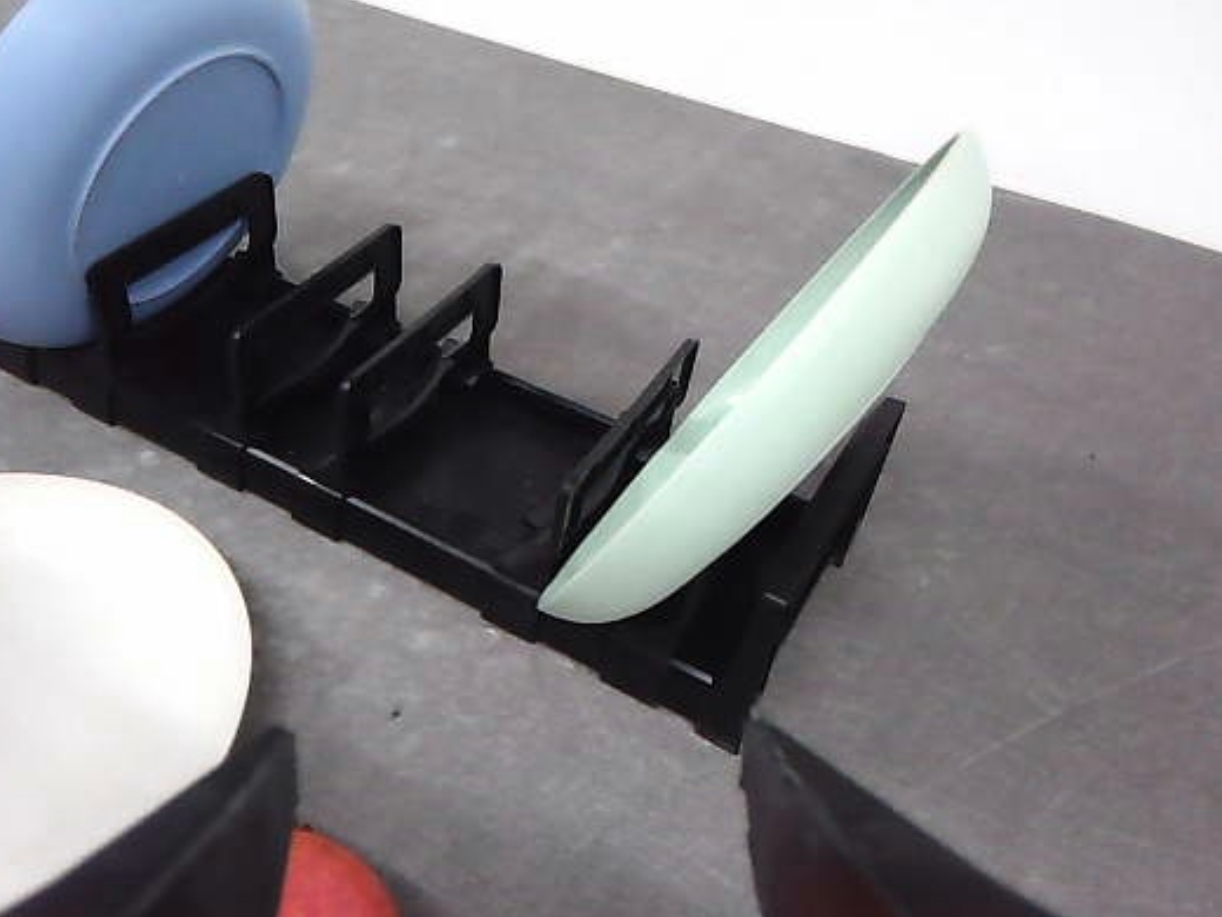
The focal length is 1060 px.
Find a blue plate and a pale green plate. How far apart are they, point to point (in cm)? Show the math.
Blue plate: pixel (146, 83), depth ~ 37.5 cm
Pale green plate: pixel (814, 372), depth ~ 25.9 cm
Difference in the image plane ~ 23.3 cm
Depth difference = 37.5 - 25.9 = 11.6 cm
Total distance = sqrt(difference in the image plane**2 + depth difference**2) = sqrt(23.3**2 + 11.6**2) = 26.0 cm
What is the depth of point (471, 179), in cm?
64.6
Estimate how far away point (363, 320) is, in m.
0.481
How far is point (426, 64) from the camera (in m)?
0.756
